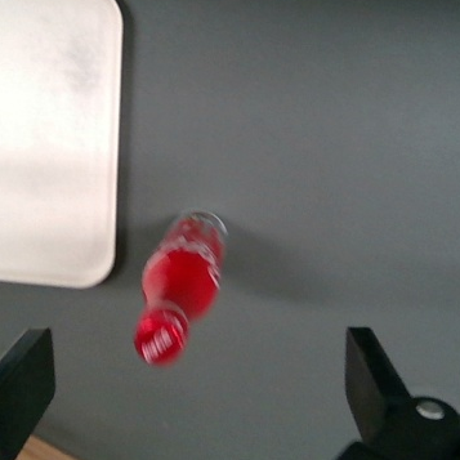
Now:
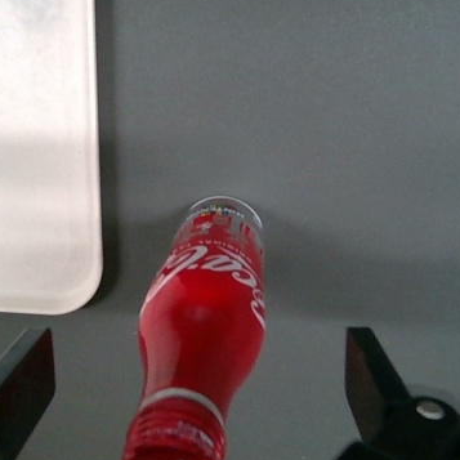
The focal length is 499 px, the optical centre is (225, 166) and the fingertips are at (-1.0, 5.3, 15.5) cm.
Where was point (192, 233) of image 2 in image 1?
[177, 232]
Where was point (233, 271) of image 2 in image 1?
[199, 250]
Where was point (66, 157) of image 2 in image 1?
[93, 177]
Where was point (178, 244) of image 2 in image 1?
[168, 237]
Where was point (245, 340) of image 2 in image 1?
[205, 293]
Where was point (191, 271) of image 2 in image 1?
[174, 248]
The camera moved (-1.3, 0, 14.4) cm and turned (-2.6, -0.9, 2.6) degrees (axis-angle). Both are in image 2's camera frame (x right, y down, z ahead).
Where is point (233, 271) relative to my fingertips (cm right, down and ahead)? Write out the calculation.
Match in image 1: (199, 250)
Lens distortion: small
With the camera's turn undone = (199, 250) rotated by (2.6, 0.9, -2.6) degrees = (210, 228)
Disparity in y = 228 − 271 = -43 px
Pixels from centre = 228 − 166 = 62 px
Depth = (focal length × move down − pixels from centre × move ahead) / disparity = (499 × 0 − 62 × 14.4) / (-43) = (0 − 892.8) / (-43) = -892.8 / (-43) = 20.8 cm
Right of the camera = (x − centre x) × depth / focal length = (233 − 225) × 20.8 / 499 = 0.3 cm
Down from the camera = (y − centre y) × depth / focal length = (271 − 166) × 20.8 / 499 = 4.4 cm
Offset = (right, down, depth) − fingertips = (0.3, 4.4, 20.8) − (-1.0, 5.3, 15.5) = (1.3, -0.9, 5.3) cm
Between the fingers? no
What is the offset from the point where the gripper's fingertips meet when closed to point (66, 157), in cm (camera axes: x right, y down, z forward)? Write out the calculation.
Match in image 1: (93, 177)
Lens distortion: small
With the camera's turn undone = (93, 177) rotated by (2.6, 0.9, -2.6) degrees = (102, 160)
Disparity in x = 102 − 66 = 36 px
Pixels from centre = 102 − 225 = -123 px
Depth = (focal length × move right − pixels from centre × move ahead) / disparity = (499 × (-1.3) − (-123) × 14.4) / 36 = (-648.7 − (-1771.2)) / 36 = 1122.5 / 36 = 31.2 cm
Right of the camera = (x − centre x) × depth / focal length = (66 − 225) × 31.2 / 499 = -9.9 cm
Down from the camera = (y − centre y) × depth / focal length = (157 − 166) × 31.2 / 499 = -0.6 cm
Offset = (right, down, depth) − fingertips = (-9.9, -0.6, 31.2) − (-1.0, 5.3, 15.5) = (-8.9, -5.9, 15.7) cm
Between the fingers? no
